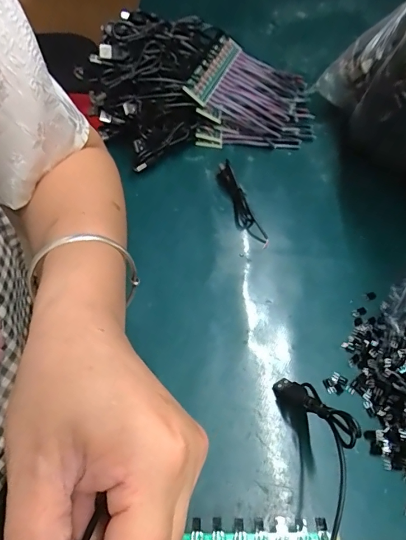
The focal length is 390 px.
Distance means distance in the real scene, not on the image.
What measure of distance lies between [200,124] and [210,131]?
15mm

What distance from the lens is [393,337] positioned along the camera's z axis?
329 millimetres

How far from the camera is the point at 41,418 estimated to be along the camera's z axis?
0.440 feet

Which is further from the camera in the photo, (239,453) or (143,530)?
(239,453)

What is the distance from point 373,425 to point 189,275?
201 mm

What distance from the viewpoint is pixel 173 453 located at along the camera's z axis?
13.1 cm

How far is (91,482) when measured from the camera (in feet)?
0.433

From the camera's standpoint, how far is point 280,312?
1.179ft

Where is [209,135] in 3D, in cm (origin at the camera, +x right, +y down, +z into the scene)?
(0.7, -16.8, 49.8)

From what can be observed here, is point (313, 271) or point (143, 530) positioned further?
point (313, 271)

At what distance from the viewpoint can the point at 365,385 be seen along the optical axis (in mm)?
311

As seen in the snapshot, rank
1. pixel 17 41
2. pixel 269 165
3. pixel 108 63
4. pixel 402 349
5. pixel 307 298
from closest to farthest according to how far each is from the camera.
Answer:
pixel 17 41 < pixel 402 349 < pixel 307 298 < pixel 108 63 < pixel 269 165

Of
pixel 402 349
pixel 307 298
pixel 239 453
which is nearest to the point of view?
pixel 239 453

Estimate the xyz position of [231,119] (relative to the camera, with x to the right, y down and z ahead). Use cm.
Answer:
(3.5, -18.8, 50.1)

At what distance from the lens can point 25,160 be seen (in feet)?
0.874

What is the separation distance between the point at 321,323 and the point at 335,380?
5.6 cm

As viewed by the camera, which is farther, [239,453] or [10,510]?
[239,453]

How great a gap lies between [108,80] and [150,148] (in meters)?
0.083

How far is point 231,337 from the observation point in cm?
33.6

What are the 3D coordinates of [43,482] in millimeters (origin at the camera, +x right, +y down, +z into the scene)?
(-54, 72, 128)

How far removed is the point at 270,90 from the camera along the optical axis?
0.554m

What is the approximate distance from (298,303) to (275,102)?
12.34 inches

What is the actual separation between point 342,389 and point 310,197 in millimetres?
234
